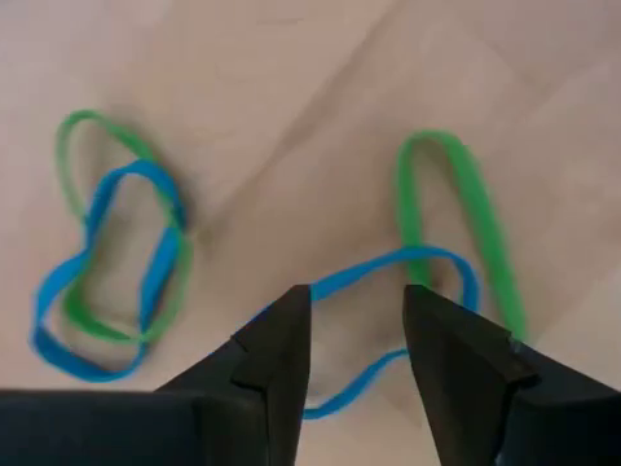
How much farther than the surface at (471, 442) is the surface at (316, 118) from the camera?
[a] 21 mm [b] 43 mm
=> b
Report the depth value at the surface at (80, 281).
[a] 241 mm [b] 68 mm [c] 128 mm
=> c
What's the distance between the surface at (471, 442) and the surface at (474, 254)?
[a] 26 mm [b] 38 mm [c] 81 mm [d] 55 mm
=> d
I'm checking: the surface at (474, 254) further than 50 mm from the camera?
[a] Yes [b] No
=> a
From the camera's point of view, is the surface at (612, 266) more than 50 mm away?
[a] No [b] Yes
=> b
